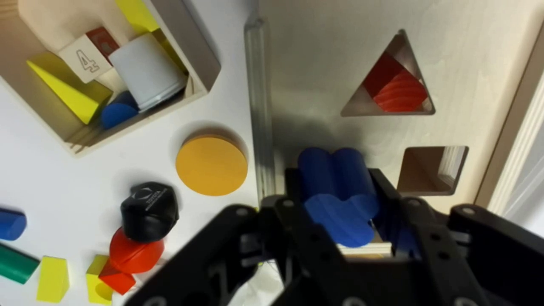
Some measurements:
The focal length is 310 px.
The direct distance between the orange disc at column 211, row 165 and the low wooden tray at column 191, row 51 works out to 12.0 cm.
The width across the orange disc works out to 7.0 cm.
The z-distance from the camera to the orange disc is 30.8 cm.
